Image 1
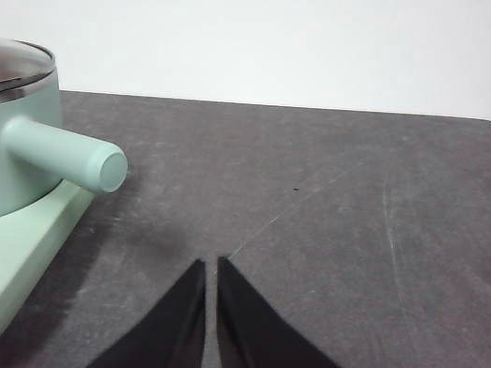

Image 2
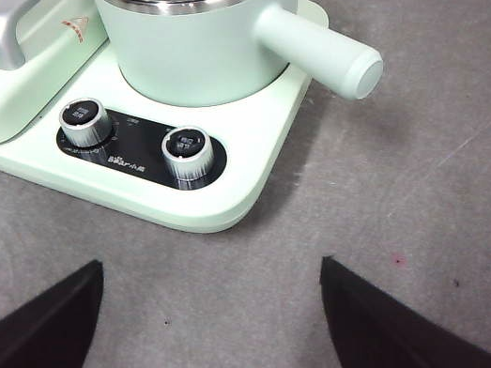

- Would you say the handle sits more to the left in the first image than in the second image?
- Yes.
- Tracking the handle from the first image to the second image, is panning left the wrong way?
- Yes.
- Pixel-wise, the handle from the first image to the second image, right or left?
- Right.
